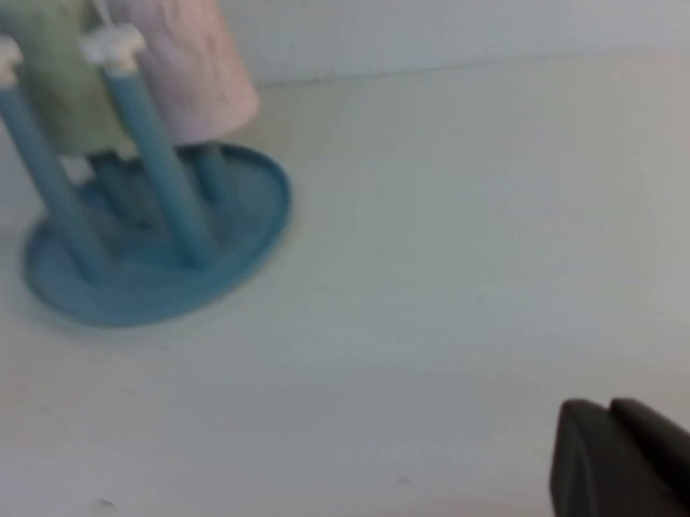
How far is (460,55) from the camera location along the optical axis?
0.591 metres

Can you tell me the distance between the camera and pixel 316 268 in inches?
16.03

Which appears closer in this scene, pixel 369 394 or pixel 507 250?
pixel 369 394

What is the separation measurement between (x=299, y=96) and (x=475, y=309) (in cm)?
31.4

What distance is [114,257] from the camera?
443 mm

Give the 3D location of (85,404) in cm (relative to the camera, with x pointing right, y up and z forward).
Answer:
(-13.9, -7.1, 35.7)

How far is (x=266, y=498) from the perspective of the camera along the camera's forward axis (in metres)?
0.297

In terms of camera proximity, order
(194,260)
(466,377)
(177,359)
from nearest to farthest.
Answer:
(466,377) → (177,359) → (194,260)

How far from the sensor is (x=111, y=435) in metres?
0.338

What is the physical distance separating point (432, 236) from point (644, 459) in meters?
0.322

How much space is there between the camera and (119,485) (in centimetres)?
31.6

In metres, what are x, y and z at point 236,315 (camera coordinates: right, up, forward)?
(-0.063, -0.025, 0.387)

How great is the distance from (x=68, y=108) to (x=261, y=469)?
0.825 feet

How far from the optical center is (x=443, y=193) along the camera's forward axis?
0.447 m

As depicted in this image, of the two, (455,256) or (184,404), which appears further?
(455,256)

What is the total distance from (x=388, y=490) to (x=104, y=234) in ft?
0.951

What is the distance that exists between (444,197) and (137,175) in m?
0.242

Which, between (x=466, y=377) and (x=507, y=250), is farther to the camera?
(x=507, y=250)

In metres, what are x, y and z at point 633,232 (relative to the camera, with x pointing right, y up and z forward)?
(0.171, 0.024, 0.388)

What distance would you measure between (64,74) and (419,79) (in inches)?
12.14

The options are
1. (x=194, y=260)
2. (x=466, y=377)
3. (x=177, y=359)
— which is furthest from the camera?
(x=194, y=260)

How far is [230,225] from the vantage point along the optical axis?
0.453 m

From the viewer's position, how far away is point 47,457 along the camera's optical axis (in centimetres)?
33.5
